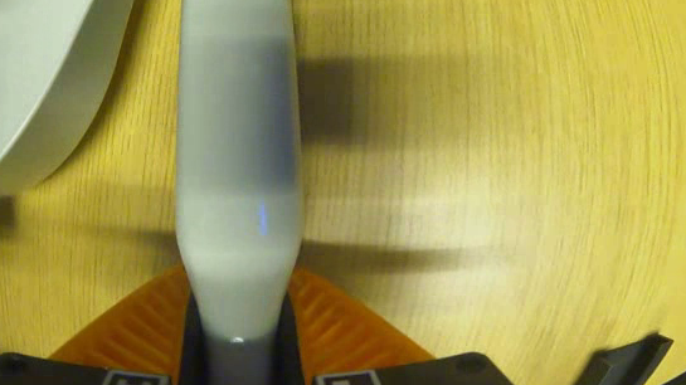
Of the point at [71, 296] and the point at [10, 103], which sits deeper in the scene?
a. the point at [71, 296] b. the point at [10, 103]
a. the point at [71, 296]
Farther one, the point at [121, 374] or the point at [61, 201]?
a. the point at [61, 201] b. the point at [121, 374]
a. the point at [61, 201]
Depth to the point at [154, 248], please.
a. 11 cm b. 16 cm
b. 16 cm
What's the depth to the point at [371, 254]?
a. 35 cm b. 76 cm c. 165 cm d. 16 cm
d. 16 cm
